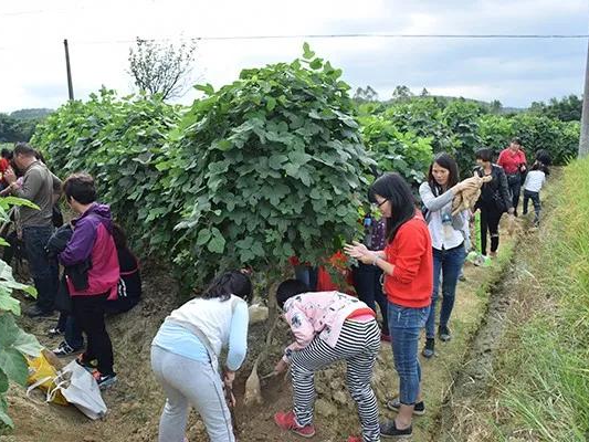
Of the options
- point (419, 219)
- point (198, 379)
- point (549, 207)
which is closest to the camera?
point (198, 379)

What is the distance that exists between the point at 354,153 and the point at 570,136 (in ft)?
85.4

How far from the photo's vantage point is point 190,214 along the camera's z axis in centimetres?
334

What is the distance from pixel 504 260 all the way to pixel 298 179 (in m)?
5.50

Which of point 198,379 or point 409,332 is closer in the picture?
point 198,379

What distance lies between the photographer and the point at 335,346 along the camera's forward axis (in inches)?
115

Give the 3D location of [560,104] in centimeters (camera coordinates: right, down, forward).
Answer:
(2308, -1011, 4565)

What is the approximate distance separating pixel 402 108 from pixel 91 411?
319 inches

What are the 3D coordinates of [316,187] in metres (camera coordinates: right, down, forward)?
(0.14, -0.21, 3.30)

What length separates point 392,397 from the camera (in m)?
4.01

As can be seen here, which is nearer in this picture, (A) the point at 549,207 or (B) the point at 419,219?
(B) the point at 419,219

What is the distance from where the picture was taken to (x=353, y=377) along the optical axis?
314cm

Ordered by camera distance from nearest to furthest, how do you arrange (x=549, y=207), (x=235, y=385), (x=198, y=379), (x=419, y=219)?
(x=198, y=379)
(x=419, y=219)
(x=235, y=385)
(x=549, y=207)

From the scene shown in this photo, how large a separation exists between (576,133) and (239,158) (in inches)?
1084

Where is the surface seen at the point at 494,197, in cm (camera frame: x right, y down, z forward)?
(269, -32, 706)

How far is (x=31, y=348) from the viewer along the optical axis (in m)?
1.70

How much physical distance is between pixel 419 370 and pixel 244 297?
1.45 m

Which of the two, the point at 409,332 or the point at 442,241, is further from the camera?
the point at 442,241

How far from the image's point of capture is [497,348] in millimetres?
4655

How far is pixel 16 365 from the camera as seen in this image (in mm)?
1612

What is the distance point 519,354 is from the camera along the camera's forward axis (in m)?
3.87

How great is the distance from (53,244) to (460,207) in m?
3.29

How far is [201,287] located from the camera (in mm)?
4308
